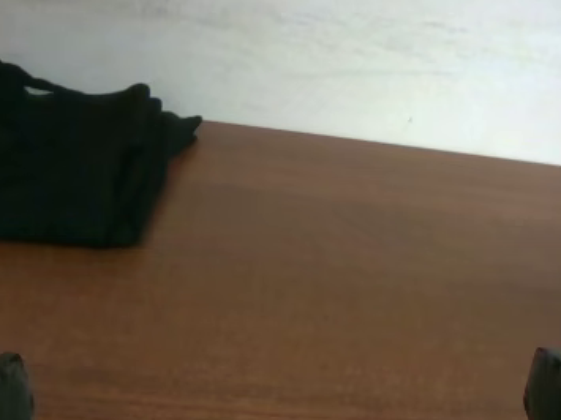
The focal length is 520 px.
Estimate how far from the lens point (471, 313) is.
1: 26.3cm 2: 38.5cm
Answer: 2
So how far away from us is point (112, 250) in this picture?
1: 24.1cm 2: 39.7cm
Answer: 2
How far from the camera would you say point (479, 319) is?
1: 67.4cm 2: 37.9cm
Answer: 2
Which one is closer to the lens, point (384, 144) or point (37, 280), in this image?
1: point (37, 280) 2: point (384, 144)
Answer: 1
